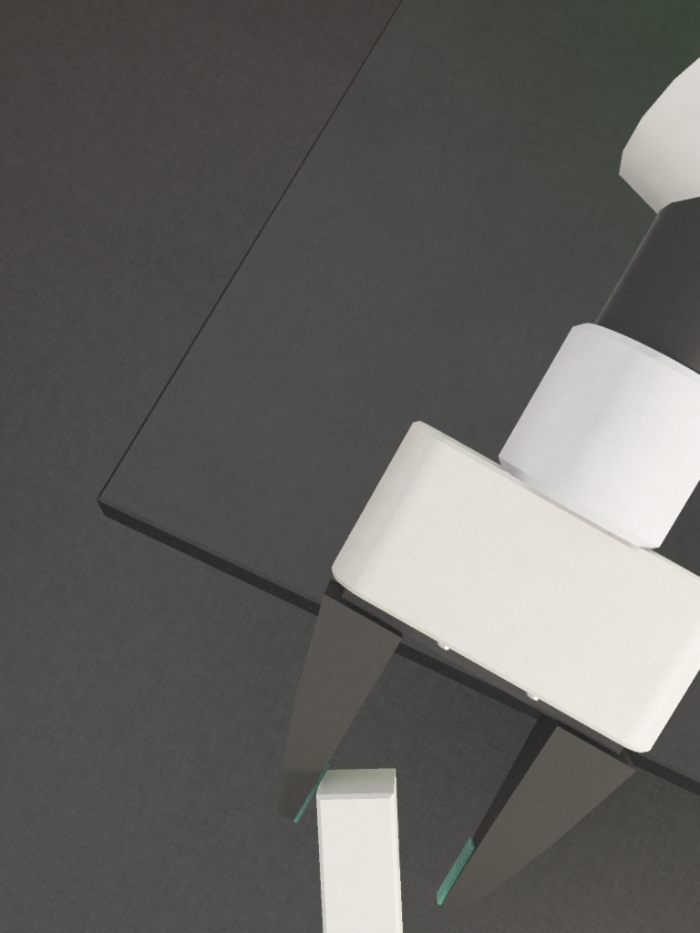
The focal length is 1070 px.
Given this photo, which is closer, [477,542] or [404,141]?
[477,542]

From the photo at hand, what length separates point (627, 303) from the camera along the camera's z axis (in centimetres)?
34.7

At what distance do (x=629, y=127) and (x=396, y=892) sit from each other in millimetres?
507

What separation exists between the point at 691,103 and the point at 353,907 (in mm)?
288

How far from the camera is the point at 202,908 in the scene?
119.6cm

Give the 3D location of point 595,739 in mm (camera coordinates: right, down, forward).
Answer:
(84, 93, 364)

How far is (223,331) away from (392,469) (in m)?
0.286

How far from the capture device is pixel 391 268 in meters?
0.636

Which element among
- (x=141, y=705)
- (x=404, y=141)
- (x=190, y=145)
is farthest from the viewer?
(x=190, y=145)

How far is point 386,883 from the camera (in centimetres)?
36.7

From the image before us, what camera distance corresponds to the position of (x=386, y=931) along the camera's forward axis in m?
0.369

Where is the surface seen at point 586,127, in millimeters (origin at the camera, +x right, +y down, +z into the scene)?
(151, -216, 681)

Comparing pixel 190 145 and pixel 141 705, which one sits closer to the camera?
pixel 141 705

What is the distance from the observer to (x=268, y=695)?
128.9 centimetres

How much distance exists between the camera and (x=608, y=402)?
0.335 m

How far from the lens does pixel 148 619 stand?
4.336ft

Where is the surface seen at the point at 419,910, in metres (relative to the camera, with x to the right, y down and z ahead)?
(0.078, 0.499, 1.201)

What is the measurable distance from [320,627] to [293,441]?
24.0cm

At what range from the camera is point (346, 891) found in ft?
1.209

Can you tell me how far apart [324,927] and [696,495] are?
0.326 metres

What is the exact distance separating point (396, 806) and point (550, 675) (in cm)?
7.8

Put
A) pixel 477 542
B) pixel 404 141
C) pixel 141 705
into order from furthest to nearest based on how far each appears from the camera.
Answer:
pixel 141 705
pixel 404 141
pixel 477 542
